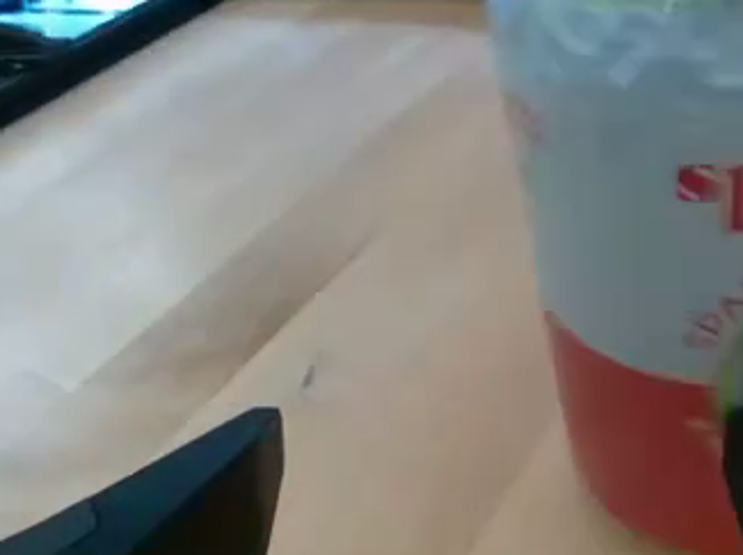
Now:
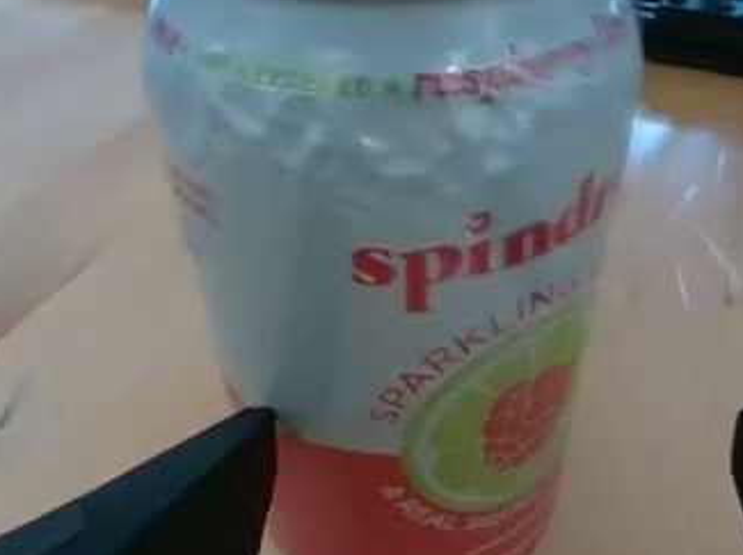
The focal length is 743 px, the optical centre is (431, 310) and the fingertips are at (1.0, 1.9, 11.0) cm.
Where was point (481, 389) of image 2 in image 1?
out of view
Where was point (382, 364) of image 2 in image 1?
[700, 287]
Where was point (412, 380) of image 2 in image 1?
[731, 306]
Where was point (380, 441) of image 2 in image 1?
[692, 370]
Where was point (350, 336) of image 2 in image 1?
[668, 261]
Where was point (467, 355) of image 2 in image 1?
out of view
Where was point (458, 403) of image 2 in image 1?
out of view
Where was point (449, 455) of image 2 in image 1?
out of view
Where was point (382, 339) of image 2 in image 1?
[701, 260]
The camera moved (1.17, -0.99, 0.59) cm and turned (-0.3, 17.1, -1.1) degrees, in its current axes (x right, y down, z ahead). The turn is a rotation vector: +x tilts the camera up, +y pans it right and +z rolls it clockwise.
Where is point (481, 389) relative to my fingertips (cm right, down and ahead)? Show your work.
In image 1: out of view, so can't triangulate
Estimated depth ≈ 10.4 cm
Right of the camera = (x - centre x) * depth / focal length = (481 - 431) * 10.4 / 743 = 0.7 cm
Down from the camera = (y - centre y) * depth / focal length = (389 - 310) * 10.4 / 743 = 1.1 cm
Offset = (right, down, depth) - fingertips = (0.7, 1.1, 10.4) - (1.0, 1.9, 11.0) = (-0.3, -0.8, -0.6) cm
If I closed now, would that point be between the fingertips? yes
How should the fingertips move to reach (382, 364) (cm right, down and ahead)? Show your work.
In image 1: (700, 287)
Lens distortion: small
Without the rotation = (700, 287) rotated by (0.3, -17.1, 1.1) degrees = (468, 287)
Disparity in x = 468 - 382 = 86 px
Pixels from centre = 468 - 431 = 37 px
Depth = (focal length * move right - pixels from centre * move ahead) / disparity = (743 * 1.17 - 37 * 0.59) / 86 = (869.31 - 21.83) / 86 = 847.48 / 86 = 9.9 cm
Right of the camera = (x - centre x) * depth / focal length = (382 - 431) * 9.9 / 743 = -0.7 cm
Down from the camera = (y - centre y) * depth / focal length = (364 - 310) * 9.9 / 743 = 0.7 cm
Offset = (right, down, depth) - fingertips = (-0.7, 0.7, 9.9) - (1.0, 1.9, 11.0) = (-1.7, -1.2, -1.1) cm
If I closed now, would that point be between the fingertips? maybe
